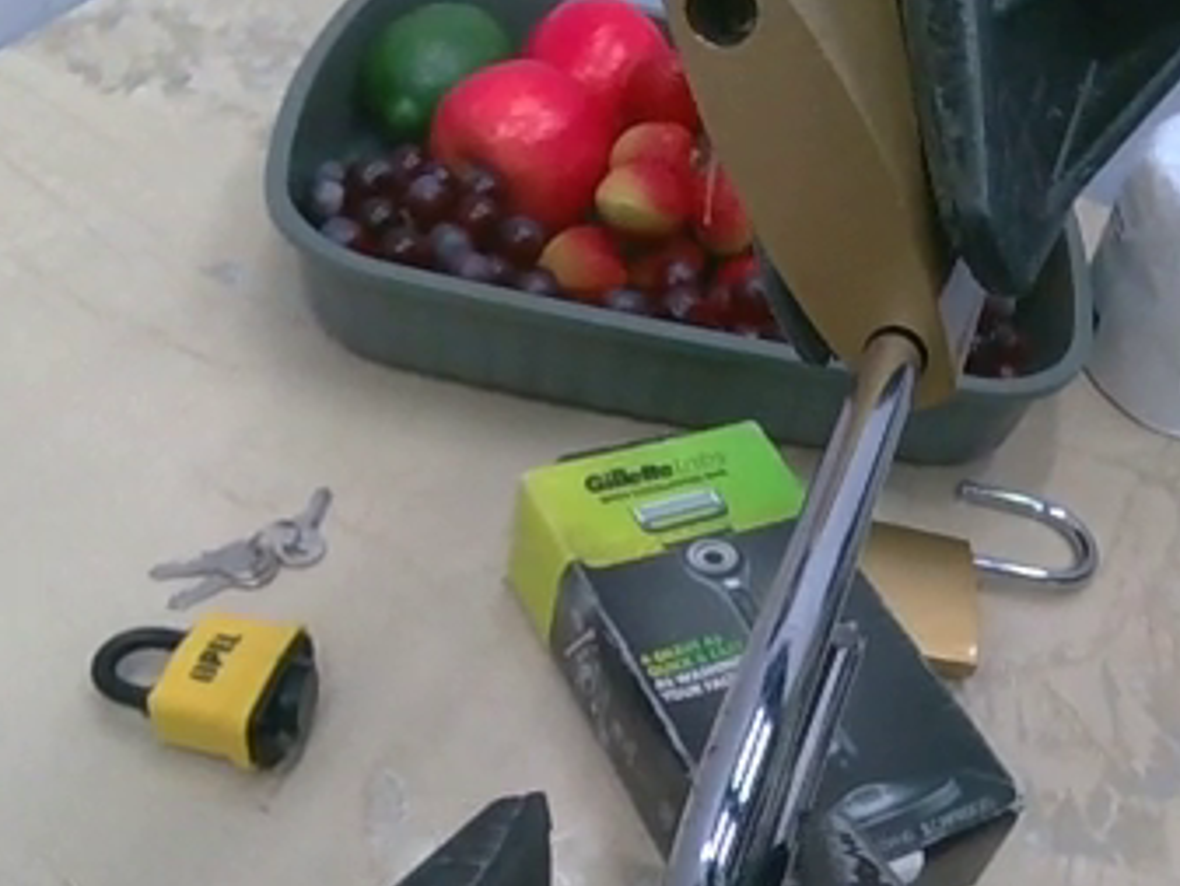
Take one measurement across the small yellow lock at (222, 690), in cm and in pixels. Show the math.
Real span ≈ 7.1 cm
Endpoints: (94, 676), (317, 701)
Span in the image = √((317 - 94)² + (701 - 676)²) = 224 px
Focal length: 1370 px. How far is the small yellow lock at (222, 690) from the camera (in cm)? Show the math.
Depth = focal length × real span / span in the image = 1370 × 7.1 / 224 = 43.4 cm
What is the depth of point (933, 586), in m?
0.535
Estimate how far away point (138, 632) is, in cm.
44.6
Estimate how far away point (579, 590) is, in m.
0.449
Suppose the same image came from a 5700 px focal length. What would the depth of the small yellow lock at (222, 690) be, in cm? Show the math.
Depth = focal length × real span / span in the image = 5700 × 7.1 / 224 = 180.7 cm
